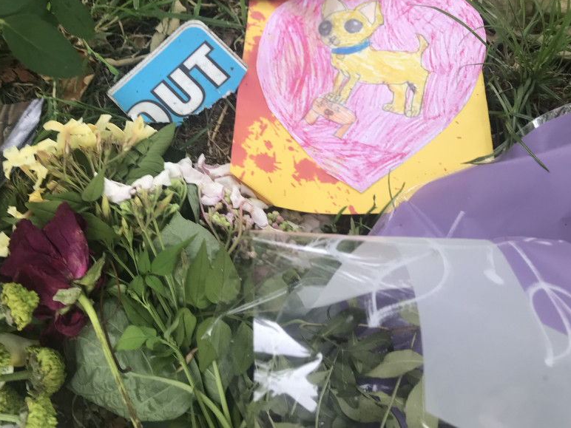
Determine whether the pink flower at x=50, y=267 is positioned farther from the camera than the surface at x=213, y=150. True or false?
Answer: false
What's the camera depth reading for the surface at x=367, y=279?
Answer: 32.8 cm
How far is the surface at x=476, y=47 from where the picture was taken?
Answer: 47.7 cm
